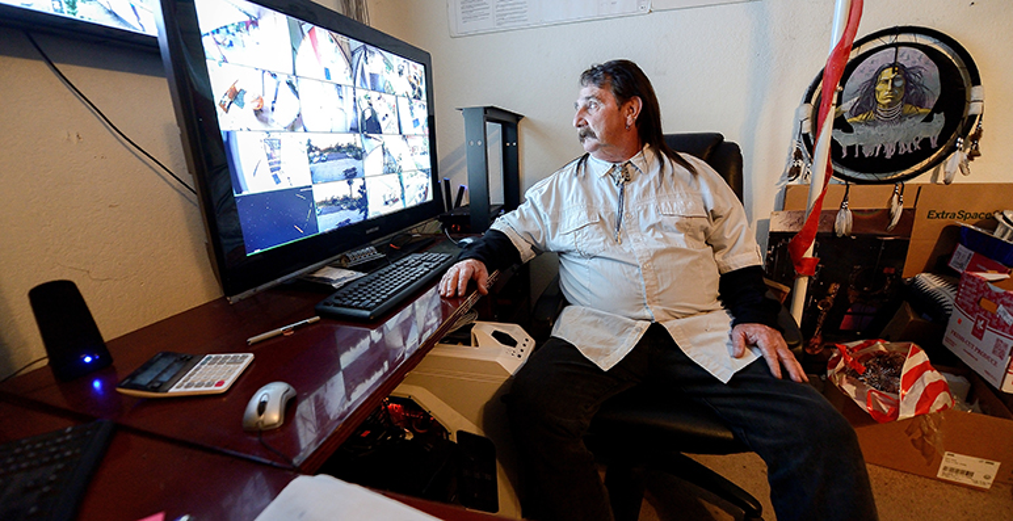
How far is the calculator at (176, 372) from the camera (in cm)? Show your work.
Endpoints: (116, 390), (254, 355)
Actual size ≈ 22.7 cm
Size in pixels = √((254 - 116)² + (390 - 355)²) = 142 px
Focal length ≈ 410 px
Distance = focal length × actual size / size in pixels = 410 × 22.7 / 142 = 65.5 cm
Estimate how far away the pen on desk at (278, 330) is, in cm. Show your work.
Endpoints: (246, 344), (320, 318)
Actual size ≈ 15.6 cm
Size in pixels = √((320 - 246)² + (344 - 318)²) = 78 px
Distance = focal length × actual size / size in pixels = 410 × 15.6 / 78 = 82.0 cm
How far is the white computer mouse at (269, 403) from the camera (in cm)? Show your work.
Endpoints: (278, 381), (254, 431)
Actual size ≈ 7.4 cm
Size in pixels = √((278 - 254)² + (431 - 381)²) = 55 px
Distance = focal length × actual size / size in pixels = 410 × 7.4 / 55 = 55.2 cm
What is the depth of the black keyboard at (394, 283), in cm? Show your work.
Endpoints: (329, 317), (455, 255)
Actual size ≈ 33.7 cm
Size in pixels = √((455 - 329)² + (317 - 255)²) = 140 px
Distance = focal length × actual size / size in pixels = 410 × 33.7 / 140 = 98.7 cm
